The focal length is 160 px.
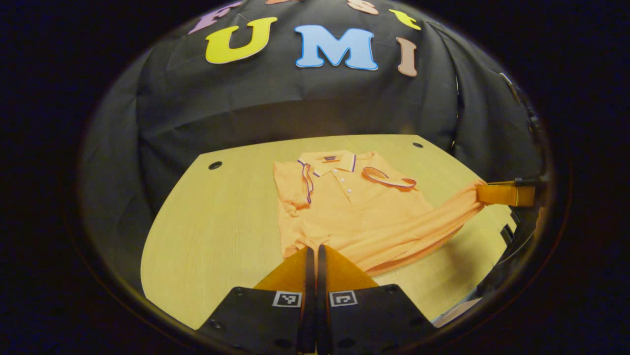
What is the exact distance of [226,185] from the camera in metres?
0.413

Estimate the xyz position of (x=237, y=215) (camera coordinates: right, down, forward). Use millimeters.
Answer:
(-175, 90, 316)

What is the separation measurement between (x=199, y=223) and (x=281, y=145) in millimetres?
457

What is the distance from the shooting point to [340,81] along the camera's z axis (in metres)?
0.537

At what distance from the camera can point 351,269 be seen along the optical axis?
0.094 meters

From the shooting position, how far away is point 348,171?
1.439 ft

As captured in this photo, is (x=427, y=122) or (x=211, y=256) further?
(x=427, y=122)

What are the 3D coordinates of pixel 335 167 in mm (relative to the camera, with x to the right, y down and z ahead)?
(60, -42, 451)

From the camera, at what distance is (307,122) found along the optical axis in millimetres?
629

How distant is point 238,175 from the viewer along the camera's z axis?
1.487ft

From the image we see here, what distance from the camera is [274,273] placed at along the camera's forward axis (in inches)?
3.47

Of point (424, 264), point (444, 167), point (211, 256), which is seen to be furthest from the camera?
point (444, 167)

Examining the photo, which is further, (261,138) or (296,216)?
(261,138)

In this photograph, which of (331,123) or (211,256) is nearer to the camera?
(211,256)

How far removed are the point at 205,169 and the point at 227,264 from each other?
444 mm

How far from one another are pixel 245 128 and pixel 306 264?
0.655 m

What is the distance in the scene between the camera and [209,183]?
0.422 m

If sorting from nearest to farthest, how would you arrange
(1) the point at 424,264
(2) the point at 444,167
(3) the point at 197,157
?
(1) the point at 424,264, (2) the point at 444,167, (3) the point at 197,157

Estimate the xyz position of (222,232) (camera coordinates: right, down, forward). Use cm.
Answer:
(-19.5, 12.4, 27.4)

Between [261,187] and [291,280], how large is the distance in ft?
1.140

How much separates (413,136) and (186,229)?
3.430 feet

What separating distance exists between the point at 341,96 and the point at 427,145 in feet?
1.657

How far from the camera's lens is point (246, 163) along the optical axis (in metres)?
0.514
